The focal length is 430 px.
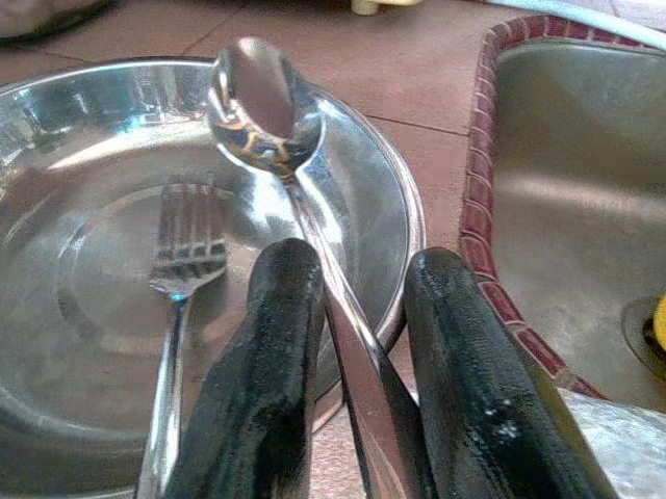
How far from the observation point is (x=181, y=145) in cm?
19.0

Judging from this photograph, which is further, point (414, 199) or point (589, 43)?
point (589, 43)

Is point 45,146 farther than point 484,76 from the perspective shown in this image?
No

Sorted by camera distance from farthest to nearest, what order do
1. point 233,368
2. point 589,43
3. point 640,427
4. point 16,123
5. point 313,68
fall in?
point 589,43
point 313,68
point 16,123
point 640,427
point 233,368

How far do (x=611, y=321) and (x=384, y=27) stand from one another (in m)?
0.292

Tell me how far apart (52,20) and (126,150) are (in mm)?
139

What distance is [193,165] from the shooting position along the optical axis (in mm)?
185

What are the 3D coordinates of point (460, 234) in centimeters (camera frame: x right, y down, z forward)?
(5.1, -0.6, 17.4)

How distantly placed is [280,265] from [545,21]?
1.144 feet

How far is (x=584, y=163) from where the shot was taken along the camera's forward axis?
1.281ft

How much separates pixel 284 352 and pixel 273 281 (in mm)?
21

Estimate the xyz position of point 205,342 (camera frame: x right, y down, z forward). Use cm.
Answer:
(-4.3, 3.1, 13.6)

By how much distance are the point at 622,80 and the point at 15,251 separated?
0.413m

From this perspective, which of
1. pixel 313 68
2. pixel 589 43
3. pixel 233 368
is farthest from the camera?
pixel 589 43

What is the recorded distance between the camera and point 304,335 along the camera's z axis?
0.070 metres

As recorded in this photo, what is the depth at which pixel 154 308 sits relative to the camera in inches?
5.84

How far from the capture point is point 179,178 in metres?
0.183

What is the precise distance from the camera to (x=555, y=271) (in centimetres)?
36.6

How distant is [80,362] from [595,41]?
1.286 feet

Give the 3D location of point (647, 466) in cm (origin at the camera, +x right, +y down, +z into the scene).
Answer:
(6.9, 4.9, 9.3)

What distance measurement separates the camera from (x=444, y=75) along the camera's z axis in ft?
0.868

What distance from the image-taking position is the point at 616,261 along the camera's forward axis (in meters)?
0.375

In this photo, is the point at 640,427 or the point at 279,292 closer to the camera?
the point at 279,292
